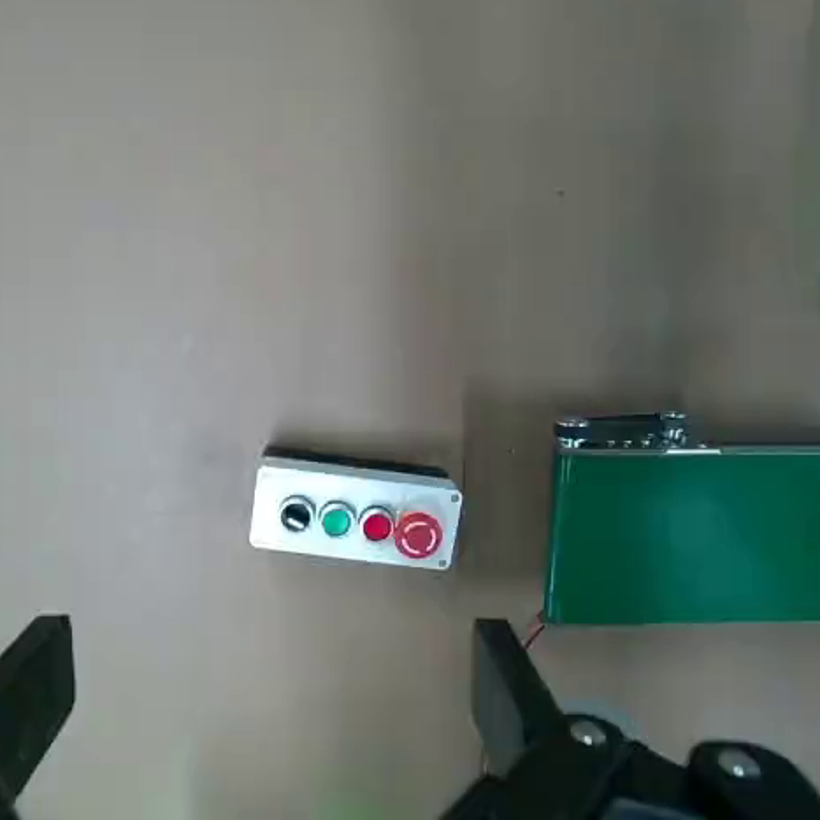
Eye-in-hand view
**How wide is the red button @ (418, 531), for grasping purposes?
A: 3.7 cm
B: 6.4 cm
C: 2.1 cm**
A: 3.7 cm

